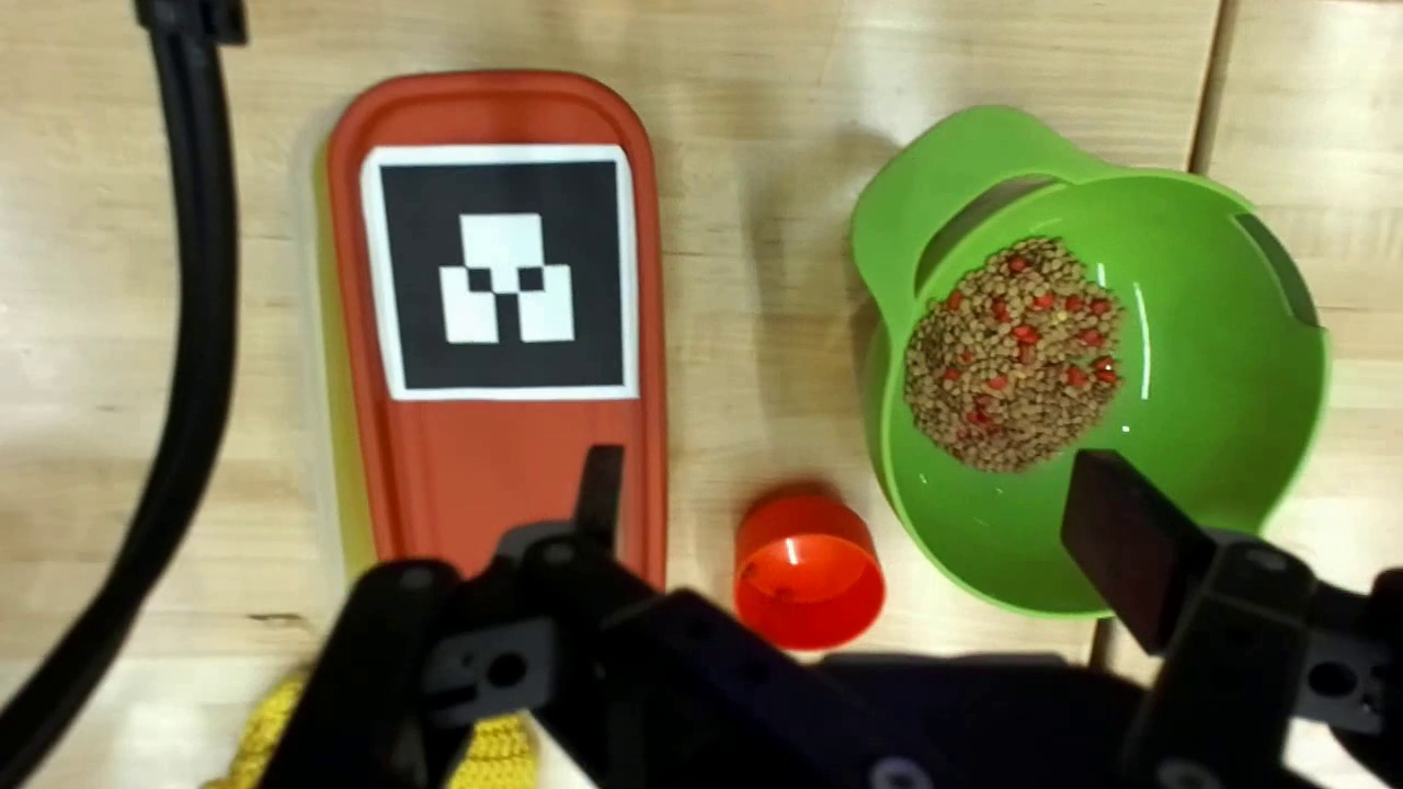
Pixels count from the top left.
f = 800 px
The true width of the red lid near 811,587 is seven centimetres.
